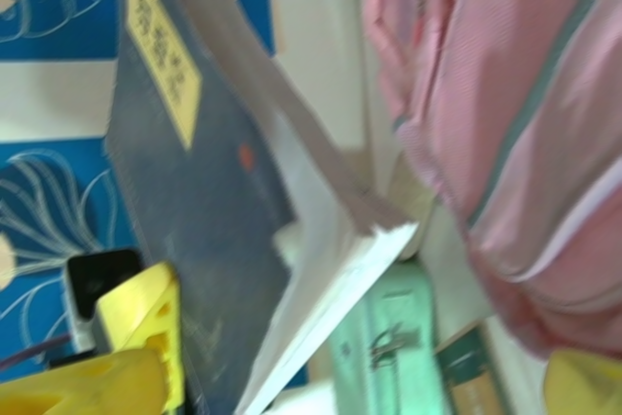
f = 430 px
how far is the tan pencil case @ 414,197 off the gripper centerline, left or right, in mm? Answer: right: 66
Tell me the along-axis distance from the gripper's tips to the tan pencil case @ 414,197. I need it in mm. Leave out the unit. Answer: 357
